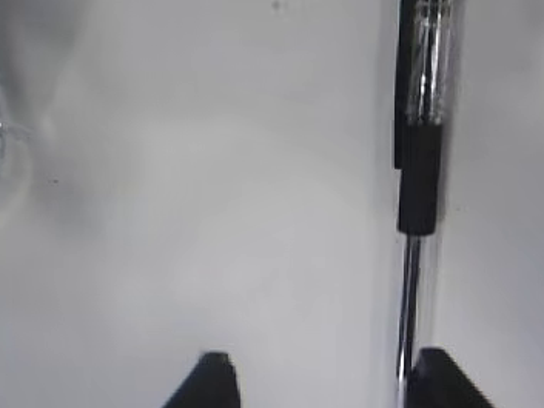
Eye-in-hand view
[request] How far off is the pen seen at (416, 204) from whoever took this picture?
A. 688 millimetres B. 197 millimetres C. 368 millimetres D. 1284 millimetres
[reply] B. 197 millimetres
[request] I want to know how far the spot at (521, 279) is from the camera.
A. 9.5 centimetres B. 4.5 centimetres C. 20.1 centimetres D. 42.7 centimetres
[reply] C. 20.1 centimetres
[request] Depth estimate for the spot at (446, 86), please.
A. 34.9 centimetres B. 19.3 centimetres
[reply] B. 19.3 centimetres
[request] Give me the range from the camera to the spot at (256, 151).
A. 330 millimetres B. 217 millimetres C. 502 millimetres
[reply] B. 217 millimetres
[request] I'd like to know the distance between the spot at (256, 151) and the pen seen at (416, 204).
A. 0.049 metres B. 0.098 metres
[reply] A. 0.049 metres
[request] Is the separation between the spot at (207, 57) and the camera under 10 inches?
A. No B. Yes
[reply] B. Yes
